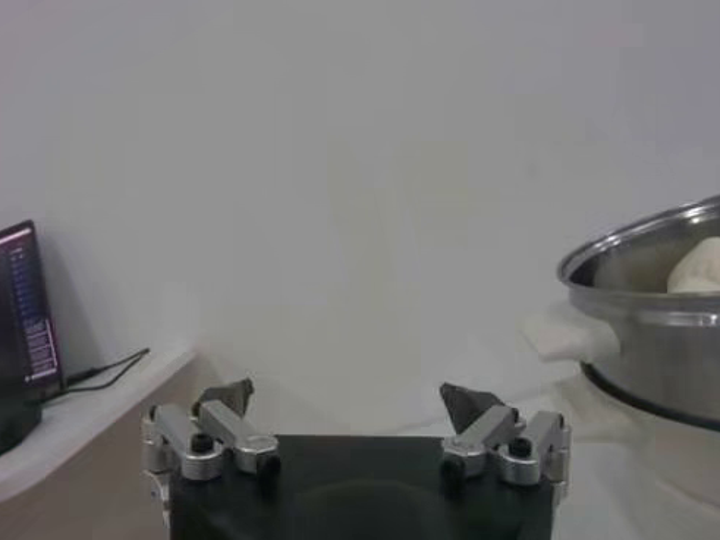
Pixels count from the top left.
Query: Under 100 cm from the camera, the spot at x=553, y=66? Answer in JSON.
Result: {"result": true}
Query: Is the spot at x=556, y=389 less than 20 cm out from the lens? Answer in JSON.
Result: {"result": false}
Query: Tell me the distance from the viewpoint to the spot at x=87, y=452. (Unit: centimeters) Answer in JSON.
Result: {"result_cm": 72.3}
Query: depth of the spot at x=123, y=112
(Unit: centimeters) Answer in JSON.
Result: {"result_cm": 66.7}
